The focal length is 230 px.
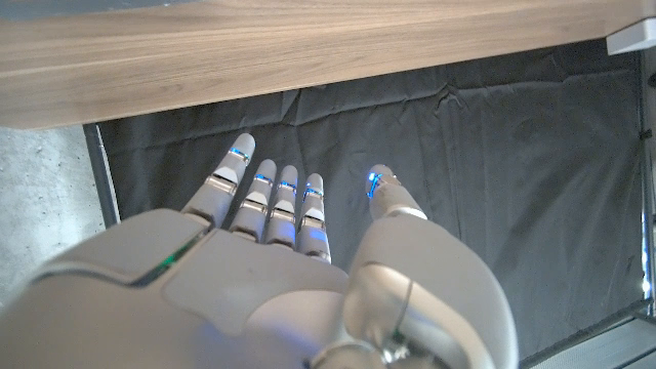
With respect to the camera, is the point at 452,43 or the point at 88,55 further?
the point at 452,43

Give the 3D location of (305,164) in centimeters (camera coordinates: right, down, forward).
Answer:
(-3.9, -5.2, 49.8)

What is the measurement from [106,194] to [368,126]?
0.553 meters

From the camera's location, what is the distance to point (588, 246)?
2.406 feet

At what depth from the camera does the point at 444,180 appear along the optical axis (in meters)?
0.586

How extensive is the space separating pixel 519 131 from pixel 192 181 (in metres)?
0.852

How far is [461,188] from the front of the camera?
60.3cm

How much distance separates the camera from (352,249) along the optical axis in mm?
531

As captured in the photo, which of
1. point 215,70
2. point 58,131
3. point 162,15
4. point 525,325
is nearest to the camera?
point 162,15

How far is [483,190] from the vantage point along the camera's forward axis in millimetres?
626

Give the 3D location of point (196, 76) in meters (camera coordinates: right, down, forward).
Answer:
(-0.193, -0.159, 0.345)

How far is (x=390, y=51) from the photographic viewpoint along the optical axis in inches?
15.96

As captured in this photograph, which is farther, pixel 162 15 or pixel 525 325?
pixel 525 325

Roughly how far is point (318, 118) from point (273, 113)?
97mm

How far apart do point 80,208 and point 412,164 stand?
0.749 metres

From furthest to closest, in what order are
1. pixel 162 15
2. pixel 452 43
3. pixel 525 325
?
pixel 525 325, pixel 452 43, pixel 162 15

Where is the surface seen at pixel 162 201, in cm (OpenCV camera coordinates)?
(-32.5, 2.1, 45.8)

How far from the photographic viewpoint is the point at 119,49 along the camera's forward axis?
25.5cm

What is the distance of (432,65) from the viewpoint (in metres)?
0.513

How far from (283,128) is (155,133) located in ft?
0.826

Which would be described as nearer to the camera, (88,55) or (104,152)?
(88,55)

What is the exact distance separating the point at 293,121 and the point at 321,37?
192 mm

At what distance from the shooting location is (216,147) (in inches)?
18.50
